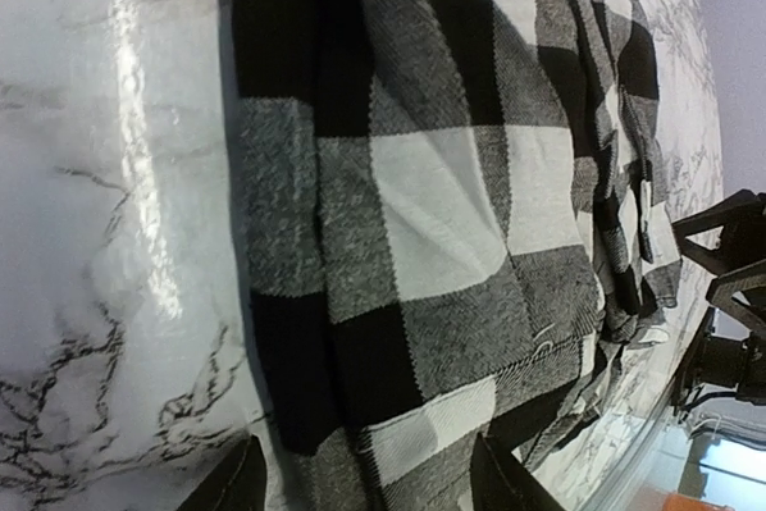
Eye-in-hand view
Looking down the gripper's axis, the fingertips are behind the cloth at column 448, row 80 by 23 mm.
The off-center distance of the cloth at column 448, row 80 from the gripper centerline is 16 mm to the right.
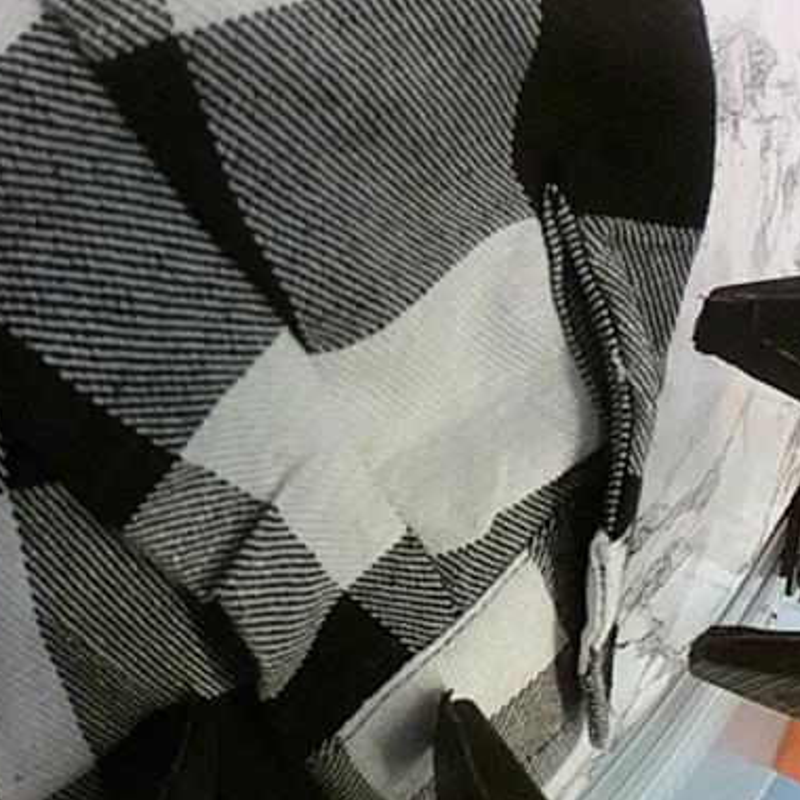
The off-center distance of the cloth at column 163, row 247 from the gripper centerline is 15 mm to the left.
